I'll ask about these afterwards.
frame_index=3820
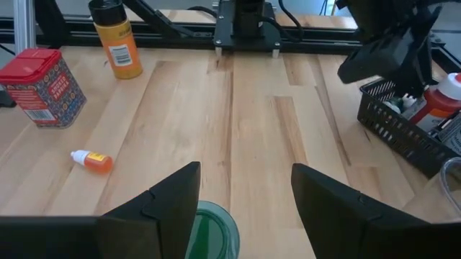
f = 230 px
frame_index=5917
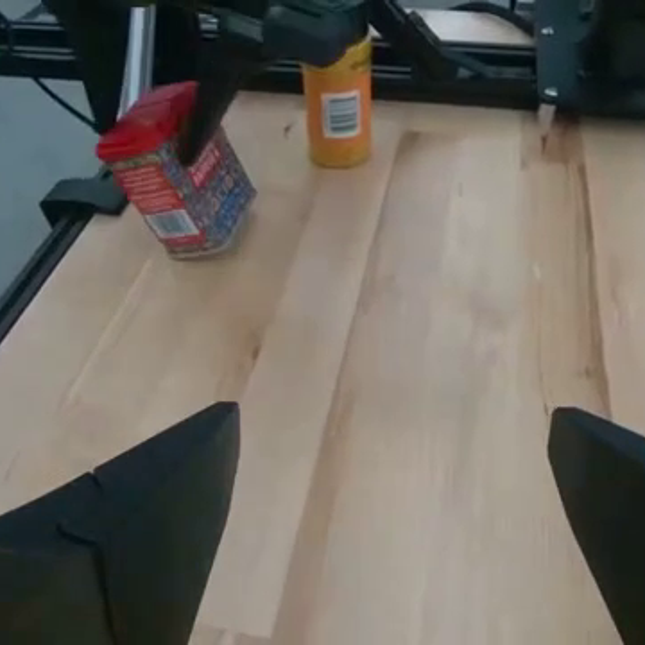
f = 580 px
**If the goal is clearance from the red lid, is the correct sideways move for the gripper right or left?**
right

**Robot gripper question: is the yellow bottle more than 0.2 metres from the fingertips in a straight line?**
Yes.

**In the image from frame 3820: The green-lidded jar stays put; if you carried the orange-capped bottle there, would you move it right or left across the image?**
right

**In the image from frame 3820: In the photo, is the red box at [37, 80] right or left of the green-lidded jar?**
left

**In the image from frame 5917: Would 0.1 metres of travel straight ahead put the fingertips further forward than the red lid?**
No.

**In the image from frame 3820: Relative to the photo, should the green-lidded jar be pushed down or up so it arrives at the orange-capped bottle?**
up

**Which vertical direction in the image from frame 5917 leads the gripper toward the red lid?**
up

